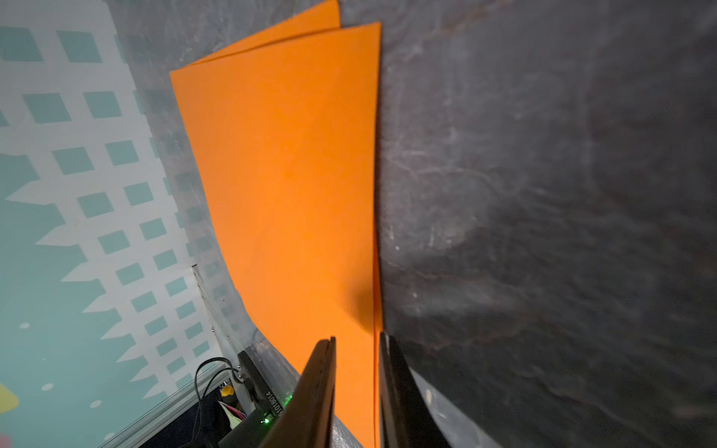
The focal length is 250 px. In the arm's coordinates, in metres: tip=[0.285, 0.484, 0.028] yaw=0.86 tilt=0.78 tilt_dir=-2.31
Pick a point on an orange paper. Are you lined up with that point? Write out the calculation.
Orange paper: pixel (277, 106)
Going straight down, the gripper lands at: (373, 341)
Error right in the picture ≈ -0.051 m
Error up in the picture ≈ 0.080 m
Picture right, in the arm's axes = (cos(yaw), sin(yaw)) = (cos(0.86), sin(0.86)) = (0.652, 0.758)
Picture up, in the arm's axes = (-sin(yaw), cos(yaw)) = (-0.758, 0.652)
Move = error right × picture right + error up × picture up = -0.051 × (0.652, 0.758) + 0.080 × (-0.758, 0.652) = (-0.094, 0.014) m
New position = tip + move = (0.285, 0.484) + (-0.094, 0.014) = (0.191, 0.498) m
Distance to move = √((-0.094)² + 0.014²) = 0.095 m
Lined up (within 0.02 m)? 0.095 ≥ 0.02, so no
